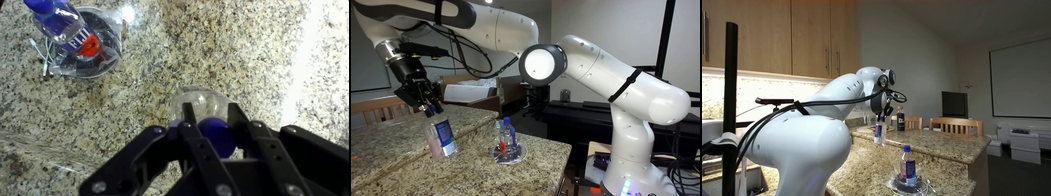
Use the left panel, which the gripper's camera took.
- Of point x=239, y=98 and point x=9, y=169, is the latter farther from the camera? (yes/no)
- No
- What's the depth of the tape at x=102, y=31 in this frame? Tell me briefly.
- I'd say 0.412m.
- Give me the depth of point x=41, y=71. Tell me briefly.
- Close to 0.429m.
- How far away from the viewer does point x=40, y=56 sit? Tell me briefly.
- Looks like 0.433m.
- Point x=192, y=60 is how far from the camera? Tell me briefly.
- Roughly 0.448m.
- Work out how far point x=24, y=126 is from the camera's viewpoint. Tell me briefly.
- Maybe 0.414m.
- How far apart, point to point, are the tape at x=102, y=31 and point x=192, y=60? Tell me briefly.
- Looks like 0.200m.
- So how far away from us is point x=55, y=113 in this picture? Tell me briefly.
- Its depth is about 0.420m.
